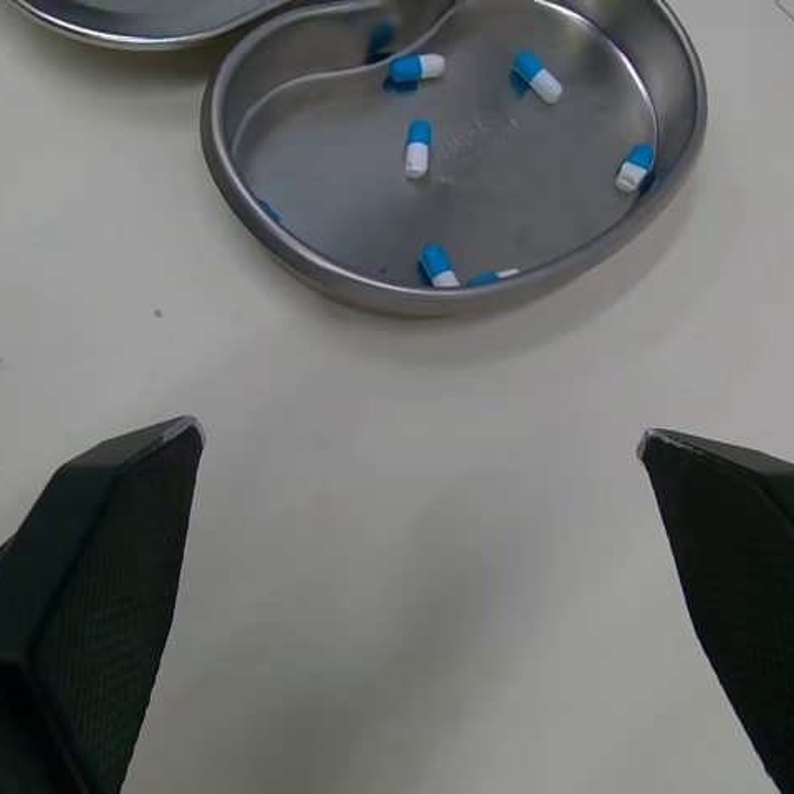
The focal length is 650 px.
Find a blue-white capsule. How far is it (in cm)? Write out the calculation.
Pixel: (531, 70)
Edges: (518, 55), (558, 99)
Size in the image = √((558 − 518)² + (99 − 55)²) = 59 px
Real size ≈ 2.2 cm
Depth = focal length × real size / size in the image = 650 × 2.2 / 59 = 24.2 cm
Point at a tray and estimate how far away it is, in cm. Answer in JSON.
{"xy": [306, 119], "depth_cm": 21.0}
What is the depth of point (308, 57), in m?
0.209
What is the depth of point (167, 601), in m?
0.084
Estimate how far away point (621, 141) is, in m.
0.232
